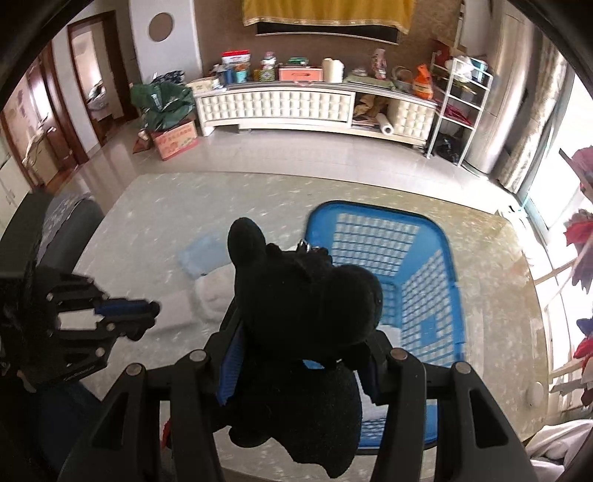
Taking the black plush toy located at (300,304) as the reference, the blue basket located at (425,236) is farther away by seven inches.
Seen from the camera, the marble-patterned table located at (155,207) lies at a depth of eighteen inches.
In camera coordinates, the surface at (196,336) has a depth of twelve inches.
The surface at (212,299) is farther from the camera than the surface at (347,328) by nine inches.
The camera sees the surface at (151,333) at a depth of twelve inches.
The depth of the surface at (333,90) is forty-six inches.
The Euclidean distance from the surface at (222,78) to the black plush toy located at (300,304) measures sixty-seven inches.
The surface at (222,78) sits forty-five inches from the camera.
